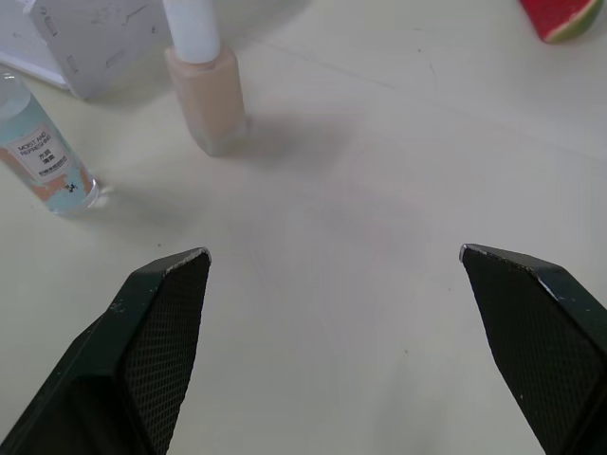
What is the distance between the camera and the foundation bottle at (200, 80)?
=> Around 205 millimetres
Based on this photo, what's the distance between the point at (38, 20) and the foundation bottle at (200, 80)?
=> Around 119 millimetres
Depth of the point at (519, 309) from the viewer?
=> Around 76 millimetres
